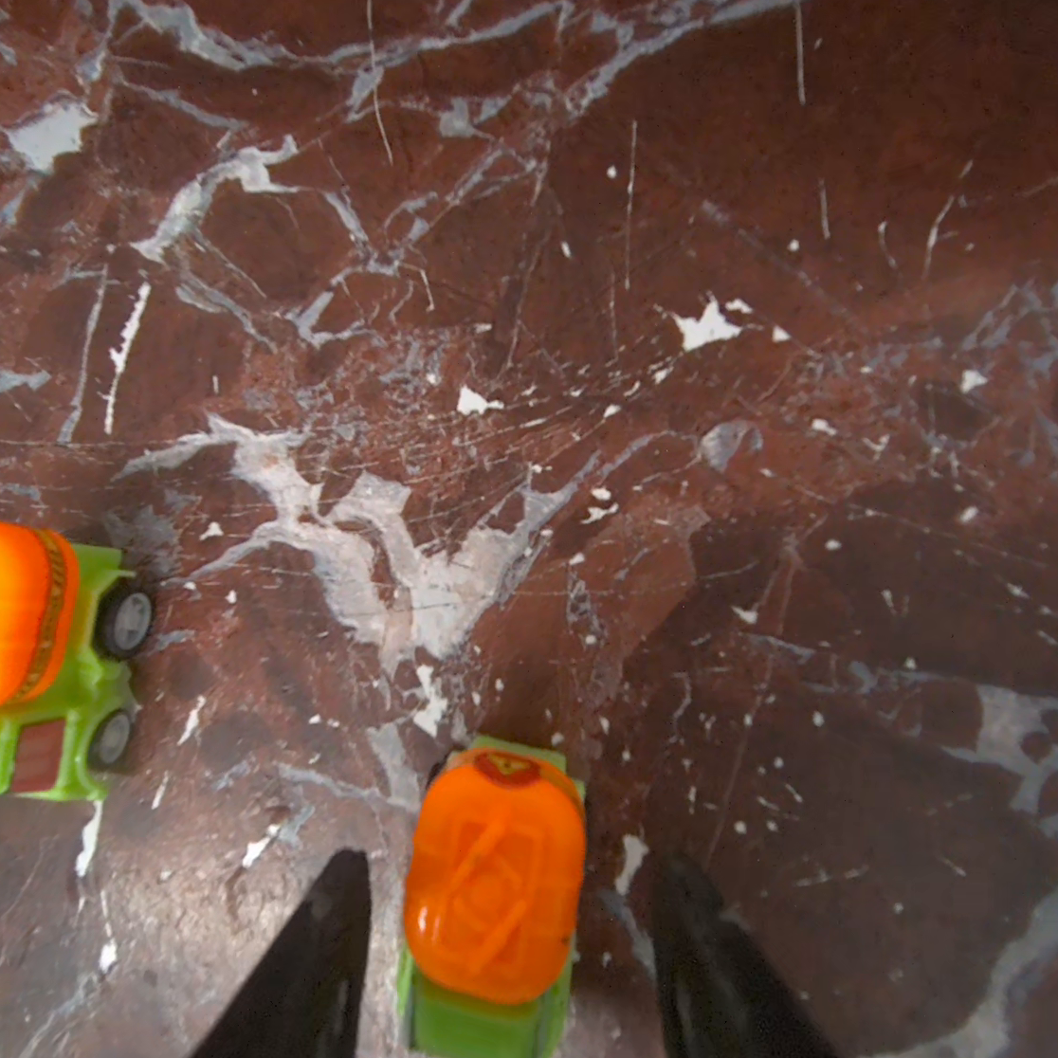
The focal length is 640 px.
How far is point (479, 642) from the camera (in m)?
0.13
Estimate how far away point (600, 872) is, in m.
0.12
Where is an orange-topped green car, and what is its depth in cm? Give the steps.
Position in the image: (498, 840)
Edges: (405, 898), (577, 916)
Size in pixels = √((577 − 405)² + (916 − 898)²) = 173 px
Actual size ≈ 2.4 cm
Depth = focal length × actual size ÷ size in pixels = 640 × 2.4 ÷ 173 = 8.9 cm
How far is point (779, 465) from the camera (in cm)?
12.8
